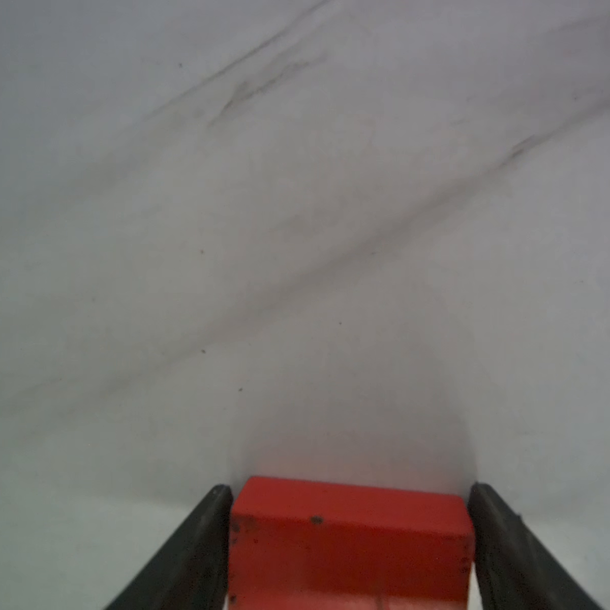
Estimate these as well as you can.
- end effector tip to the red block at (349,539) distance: 1.7 centimeters
